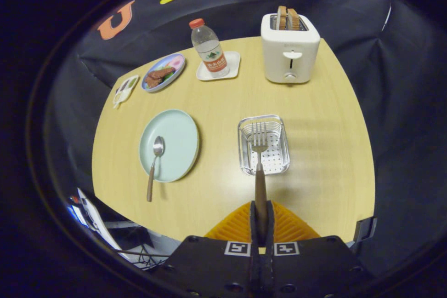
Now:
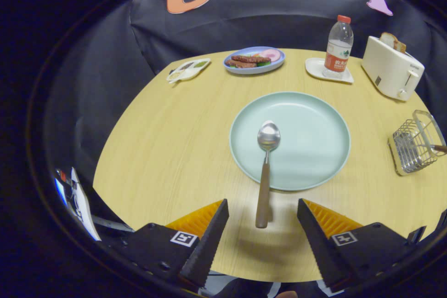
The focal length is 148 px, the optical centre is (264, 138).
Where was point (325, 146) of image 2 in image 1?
[187, 151]
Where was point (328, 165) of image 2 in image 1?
[187, 165]
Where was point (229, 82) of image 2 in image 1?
[146, 99]
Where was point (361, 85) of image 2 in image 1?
[248, 75]
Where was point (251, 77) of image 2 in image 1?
[158, 92]
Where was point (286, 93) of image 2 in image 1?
[166, 111]
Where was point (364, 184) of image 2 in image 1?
[215, 179]
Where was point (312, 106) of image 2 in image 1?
[183, 117]
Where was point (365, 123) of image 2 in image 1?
[229, 123]
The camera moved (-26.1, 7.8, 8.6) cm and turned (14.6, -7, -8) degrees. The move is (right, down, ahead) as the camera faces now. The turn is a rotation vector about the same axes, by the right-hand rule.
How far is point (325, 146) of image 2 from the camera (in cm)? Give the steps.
In image 1: (187, 151)
Lens distortion: too large to triangulate
Estimated depth ≈ 24.0 cm
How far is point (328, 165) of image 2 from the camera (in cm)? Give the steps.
In image 1: (187, 165)
Lens distortion: too large to triangulate
Estimated depth ≈ 21.9 cm
